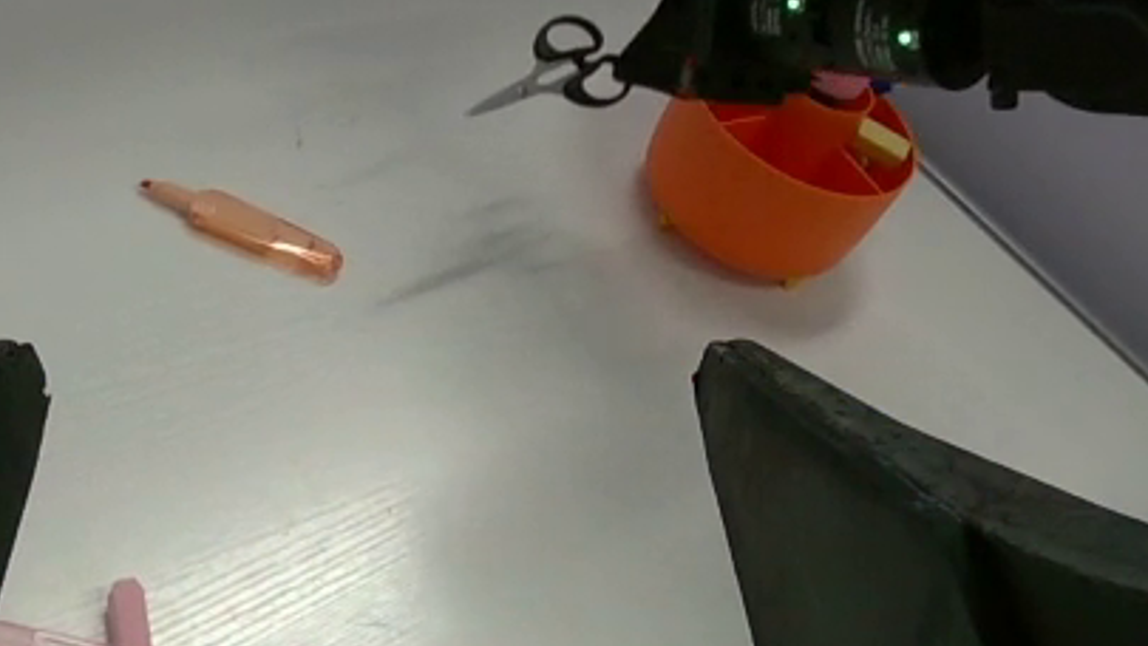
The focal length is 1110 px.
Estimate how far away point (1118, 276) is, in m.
0.787
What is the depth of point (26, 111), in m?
0.617
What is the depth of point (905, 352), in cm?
68.4
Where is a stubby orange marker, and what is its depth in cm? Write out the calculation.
Pixel: (222, 216)
Endpoints: (145, 181), (339, 268)
Size in the image = sqrt((339 - 145)**2 + (268 - 181)**2) = 213 px
True size ~ 11.6 cm
Distance from the camera = focal length * true size / size in the image = 1110 * 11.6 / 213 = 60.5 cm
